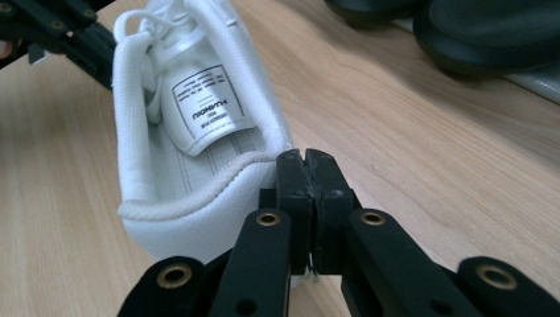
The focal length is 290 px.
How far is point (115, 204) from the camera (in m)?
0.216
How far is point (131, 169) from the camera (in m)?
0.116
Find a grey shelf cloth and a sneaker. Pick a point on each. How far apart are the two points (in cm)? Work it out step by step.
Grey shelf cloth: at (539, 81), depth ≈ 18.0 cm
Sneaker: at (202, 132), depth ≈ 16.5 cm
Difference in the image plane ≈ 21.1 cm
Depth difference = 18.0 − 16.5 = 1.5 cm
Distance = √(difference in the image plane² + depth difference²) = √(21.1² + 1.5²) = 21.2 cm
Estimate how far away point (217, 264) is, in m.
0.064
